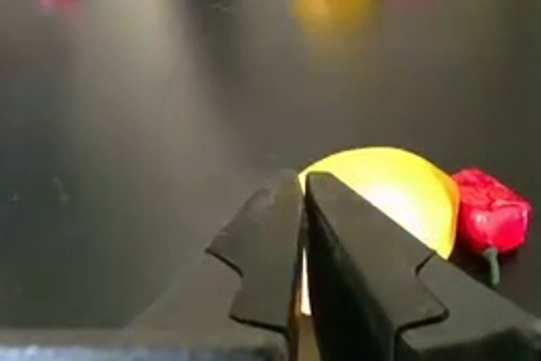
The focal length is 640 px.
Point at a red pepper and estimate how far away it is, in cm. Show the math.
Pixel: (492, 207)
Edge pixels: (461, 171), (514, 249)
Size in pixels = sqrt((514 - 461)^2 + (249 - 171)^2) = 94 px
Physical size: about 3.6 cm
Distance = focal length * physical size / size in pixels = 640 * 3.6 / 94 = 24.5 cm
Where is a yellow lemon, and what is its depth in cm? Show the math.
Pixel: (391, 175)
Edge pixels: (332, 156), (457, 220)
Size in pixels = sqrt((457 - 332)^2 + (220 - 156)^2) = 140 px
Physical size: about 5.0 cm
Distance = focal length * physical size / size in pixels = 640 * 5.0 / 140 = 22.9 cm
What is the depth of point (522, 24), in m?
0.38
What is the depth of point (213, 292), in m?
0.06
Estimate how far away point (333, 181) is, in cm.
10.0
